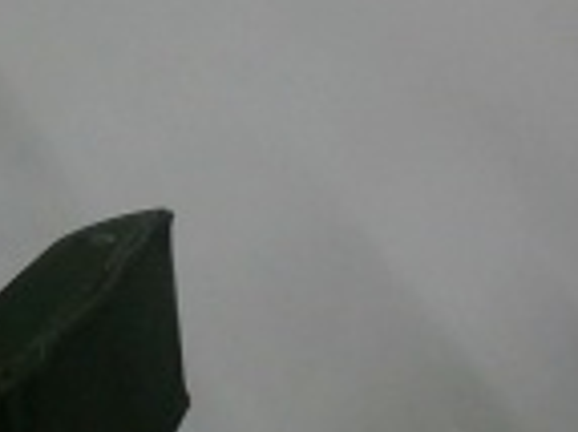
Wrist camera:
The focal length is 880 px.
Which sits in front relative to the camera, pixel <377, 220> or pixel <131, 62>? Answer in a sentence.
Checking pixel <377, 220> against pixel <131, 62>, the one with less depth is pixel <377, 220>.
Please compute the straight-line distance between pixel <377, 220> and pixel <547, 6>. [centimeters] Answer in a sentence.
Going straight from pixel <377, 220> to pixel <547, 6> covers 6 cm.
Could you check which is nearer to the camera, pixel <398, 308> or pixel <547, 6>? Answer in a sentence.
Comparing pixel <398, 308> and pixel <547, 6>, the smaller distance from the camera belongs to pixel <398, 308>.
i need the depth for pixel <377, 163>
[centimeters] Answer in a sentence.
In camera coordinates, pixel <377, 163> has a depth of 16 cm.
